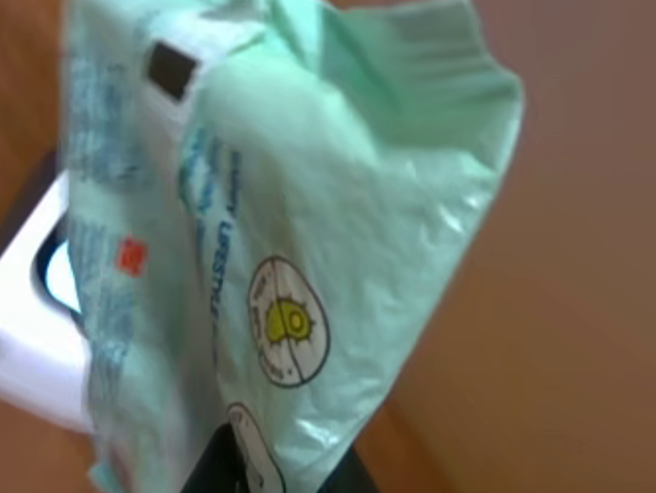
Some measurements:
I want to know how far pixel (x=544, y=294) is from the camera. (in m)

Roughly 0.345 m.

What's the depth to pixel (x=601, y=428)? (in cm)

Roughly 39.4 cm.

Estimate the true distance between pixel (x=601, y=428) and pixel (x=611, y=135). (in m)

Roughly 0.202 m.

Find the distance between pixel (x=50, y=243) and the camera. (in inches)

Roughly 8.8 in.

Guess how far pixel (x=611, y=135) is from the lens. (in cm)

Roughly 27.1 cm.

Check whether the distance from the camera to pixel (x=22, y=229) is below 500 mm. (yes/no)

Yes.

